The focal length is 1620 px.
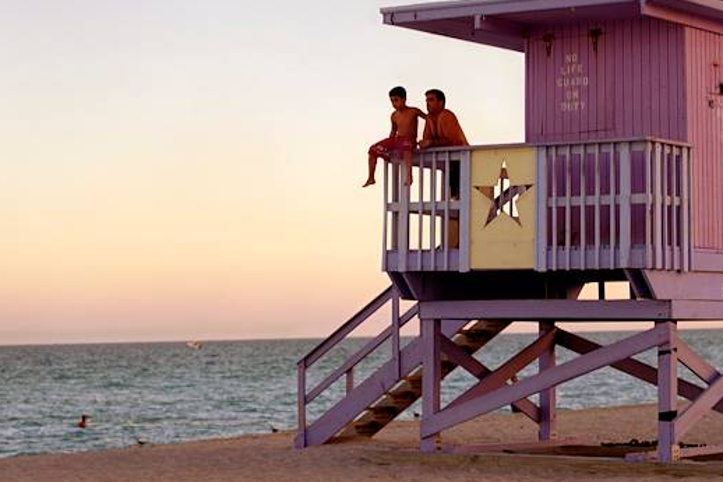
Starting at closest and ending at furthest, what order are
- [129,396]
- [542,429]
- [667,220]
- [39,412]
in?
[667,220], [542,429], [39,412], [129,396]

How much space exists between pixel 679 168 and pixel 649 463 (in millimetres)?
3205

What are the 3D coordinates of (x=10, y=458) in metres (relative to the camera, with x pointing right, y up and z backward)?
(-4.83, -3.00, -22.78)

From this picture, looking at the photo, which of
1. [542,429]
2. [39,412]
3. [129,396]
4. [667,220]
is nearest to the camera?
[667,220]

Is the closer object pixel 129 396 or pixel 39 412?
pixel 39 412

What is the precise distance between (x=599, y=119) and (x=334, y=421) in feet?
19.9

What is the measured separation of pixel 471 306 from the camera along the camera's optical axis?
61.7 ft

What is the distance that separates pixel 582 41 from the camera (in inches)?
729

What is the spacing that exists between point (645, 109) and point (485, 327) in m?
4.82

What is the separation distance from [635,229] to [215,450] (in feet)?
26.2

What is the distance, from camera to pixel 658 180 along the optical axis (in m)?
17.0

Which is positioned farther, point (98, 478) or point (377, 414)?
point (377, 414)

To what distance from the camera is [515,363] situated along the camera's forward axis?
65.9 feet

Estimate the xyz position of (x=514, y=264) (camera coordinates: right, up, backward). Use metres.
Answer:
(1.67, -0.26, -17.66)

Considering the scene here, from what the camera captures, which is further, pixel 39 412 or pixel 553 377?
pixel 39 412

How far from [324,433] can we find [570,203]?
6.26 meters

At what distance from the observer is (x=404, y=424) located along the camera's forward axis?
30101 mm

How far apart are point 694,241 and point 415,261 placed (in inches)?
124

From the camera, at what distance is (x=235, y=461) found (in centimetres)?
2067

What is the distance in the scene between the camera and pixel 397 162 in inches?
731

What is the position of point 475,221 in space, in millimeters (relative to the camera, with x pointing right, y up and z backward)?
(1262, 216, -17977)

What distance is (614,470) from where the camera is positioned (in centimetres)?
1781

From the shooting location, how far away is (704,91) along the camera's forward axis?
1802 centimetres
